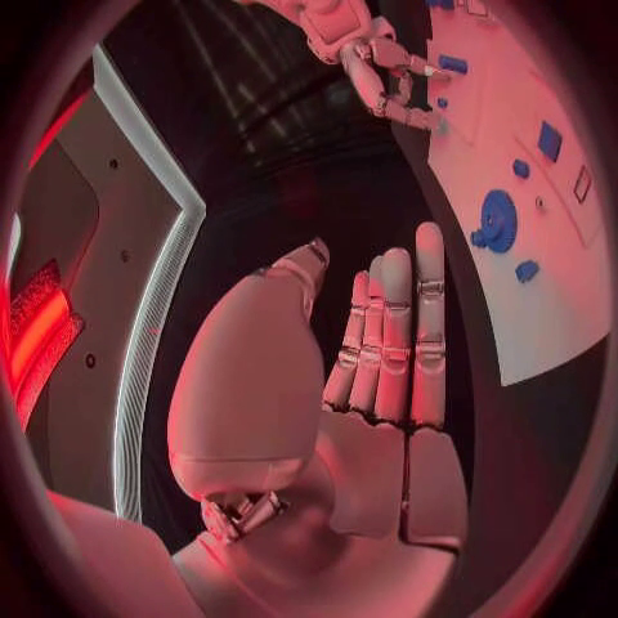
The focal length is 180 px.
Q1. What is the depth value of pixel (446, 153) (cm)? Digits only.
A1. 21.6

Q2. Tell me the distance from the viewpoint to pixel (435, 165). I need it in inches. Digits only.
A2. 10.8

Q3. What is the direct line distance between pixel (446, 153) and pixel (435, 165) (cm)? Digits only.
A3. 6.6

